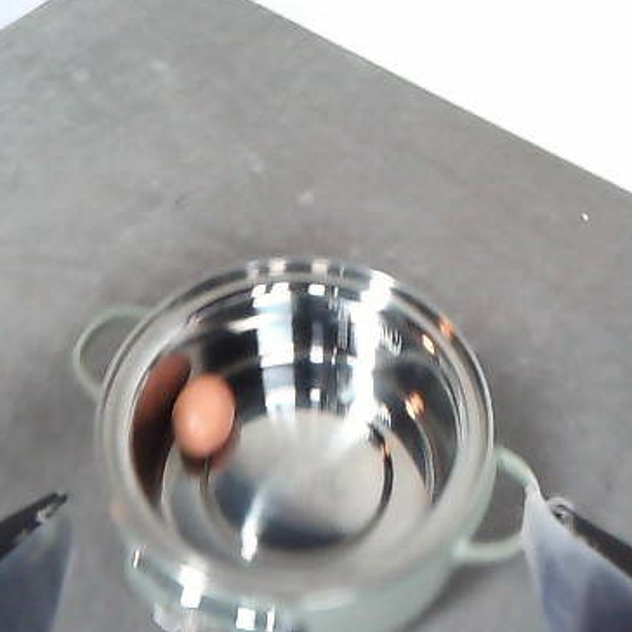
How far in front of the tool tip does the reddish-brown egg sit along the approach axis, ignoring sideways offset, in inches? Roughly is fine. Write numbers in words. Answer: Fourteen inches.
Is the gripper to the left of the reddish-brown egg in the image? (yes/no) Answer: No.
